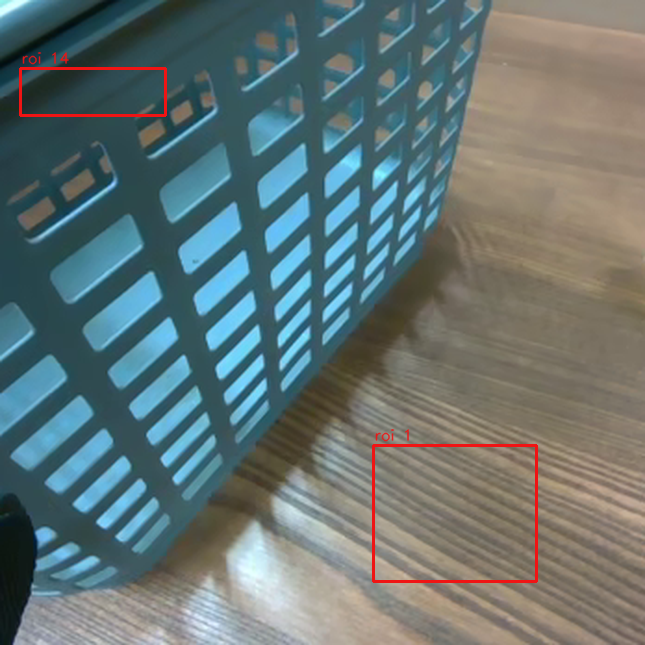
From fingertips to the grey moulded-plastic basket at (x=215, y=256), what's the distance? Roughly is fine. about 121mm
